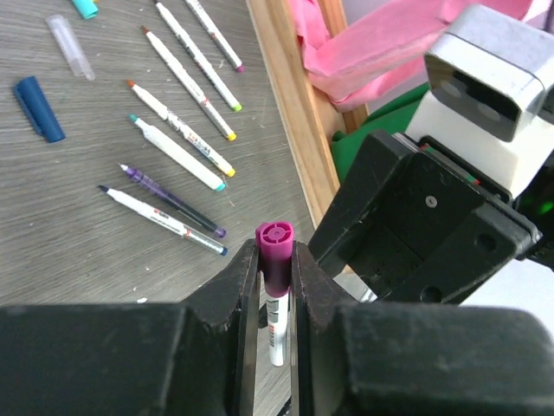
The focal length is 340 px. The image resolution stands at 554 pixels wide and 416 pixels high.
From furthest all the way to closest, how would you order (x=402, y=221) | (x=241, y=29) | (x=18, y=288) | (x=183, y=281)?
(x=241, y=29)
(x=183, y=281)
(x=18, y=288)
(x=402, y=221)

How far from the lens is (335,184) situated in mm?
471

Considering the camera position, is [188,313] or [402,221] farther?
[402,221]

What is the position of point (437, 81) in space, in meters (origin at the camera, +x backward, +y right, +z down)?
(-0.139, 0.066, -0.053)

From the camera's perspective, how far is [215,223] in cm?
34.4

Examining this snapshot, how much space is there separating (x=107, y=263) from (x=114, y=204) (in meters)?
0.045

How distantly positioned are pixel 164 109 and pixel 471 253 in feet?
0.868

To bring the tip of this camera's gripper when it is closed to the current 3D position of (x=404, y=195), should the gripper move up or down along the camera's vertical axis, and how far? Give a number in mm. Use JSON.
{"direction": "up", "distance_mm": 24}

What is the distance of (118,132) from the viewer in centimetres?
26.9

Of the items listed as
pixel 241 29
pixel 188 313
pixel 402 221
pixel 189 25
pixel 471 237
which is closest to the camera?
pixel 188 313

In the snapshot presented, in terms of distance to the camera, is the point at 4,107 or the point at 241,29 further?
the point at 241,29

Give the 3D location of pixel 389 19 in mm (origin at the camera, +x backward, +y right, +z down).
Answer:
(-363, 121, -205)

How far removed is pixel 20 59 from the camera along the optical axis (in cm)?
22.0

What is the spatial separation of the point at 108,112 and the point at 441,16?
282 mm

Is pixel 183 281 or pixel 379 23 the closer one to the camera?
pixel 183 281

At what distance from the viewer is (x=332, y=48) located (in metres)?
0.428

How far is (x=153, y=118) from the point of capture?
299mm

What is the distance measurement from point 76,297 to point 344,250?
18.1cm

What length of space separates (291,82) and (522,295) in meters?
0.586

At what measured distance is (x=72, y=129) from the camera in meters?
0.241

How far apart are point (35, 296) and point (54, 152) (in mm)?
95

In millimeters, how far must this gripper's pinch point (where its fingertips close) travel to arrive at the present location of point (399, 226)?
74

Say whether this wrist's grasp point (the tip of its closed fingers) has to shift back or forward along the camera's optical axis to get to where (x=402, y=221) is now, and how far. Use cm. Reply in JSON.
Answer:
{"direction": "forward", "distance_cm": 2.8}

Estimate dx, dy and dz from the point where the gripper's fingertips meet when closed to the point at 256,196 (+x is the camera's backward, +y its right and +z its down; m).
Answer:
(-0.256, -0.023, -0.033)

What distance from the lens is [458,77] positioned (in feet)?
0.410

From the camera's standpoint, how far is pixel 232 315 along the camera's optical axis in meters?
0.070

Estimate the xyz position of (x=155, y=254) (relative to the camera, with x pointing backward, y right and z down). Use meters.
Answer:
(-0.281, -0.101, 0.037)
